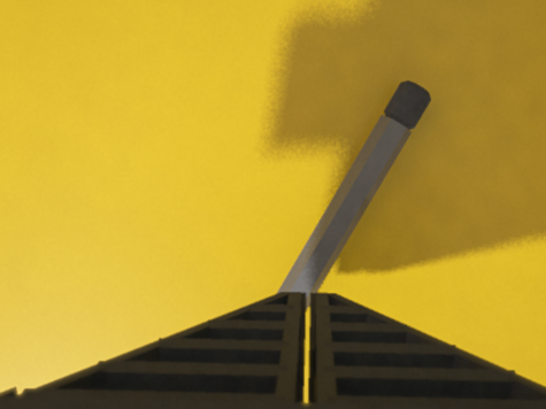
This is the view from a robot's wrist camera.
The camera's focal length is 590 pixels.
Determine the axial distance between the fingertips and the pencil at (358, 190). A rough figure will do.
18 millimetres
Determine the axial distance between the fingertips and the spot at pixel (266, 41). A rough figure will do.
33 millimetres
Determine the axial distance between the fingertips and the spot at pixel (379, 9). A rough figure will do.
36 millimetres
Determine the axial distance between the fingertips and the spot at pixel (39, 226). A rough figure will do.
20 millimetres
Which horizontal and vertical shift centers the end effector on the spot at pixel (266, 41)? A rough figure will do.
9 millimetres left, 50 millimetres up
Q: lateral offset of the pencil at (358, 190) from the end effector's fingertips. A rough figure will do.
10 millimetres right
